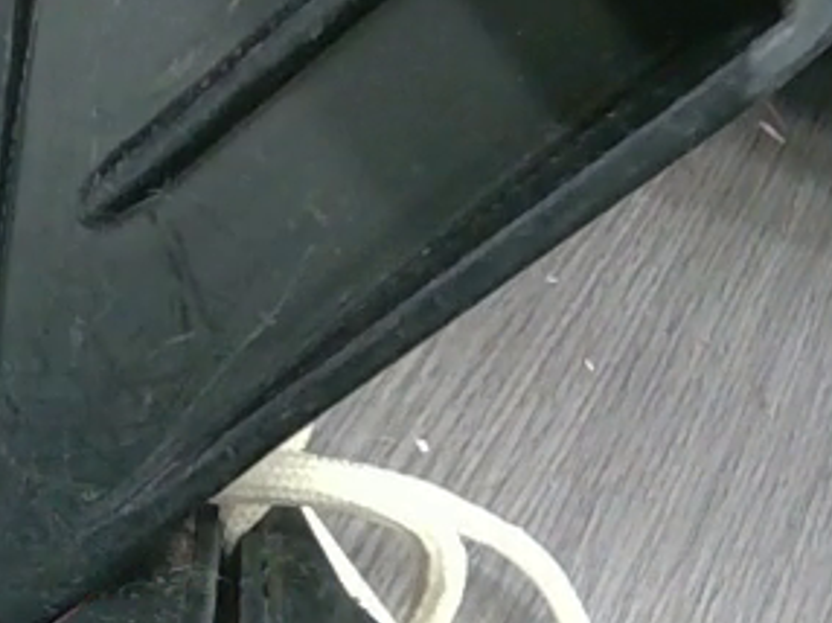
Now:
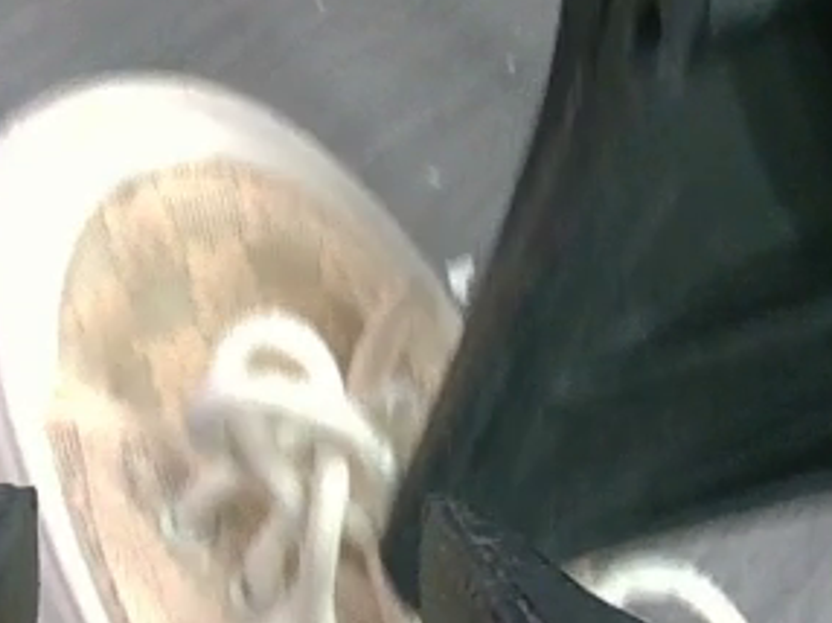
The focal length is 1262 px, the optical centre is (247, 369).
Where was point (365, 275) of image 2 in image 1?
hidden
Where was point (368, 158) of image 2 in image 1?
hidden
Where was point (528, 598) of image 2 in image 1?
on the gripper
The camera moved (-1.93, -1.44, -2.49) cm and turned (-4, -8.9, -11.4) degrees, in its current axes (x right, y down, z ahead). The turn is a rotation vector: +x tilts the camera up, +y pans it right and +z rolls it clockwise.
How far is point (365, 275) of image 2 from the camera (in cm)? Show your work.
Same point in image 1: hidden, so can't triangulate
Estimated depth ≈ 22.7 cm
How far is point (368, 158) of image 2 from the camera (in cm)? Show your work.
Same point in image 1: hidden, so can't triangulate
Estimated depth ≈ 29.8 cm
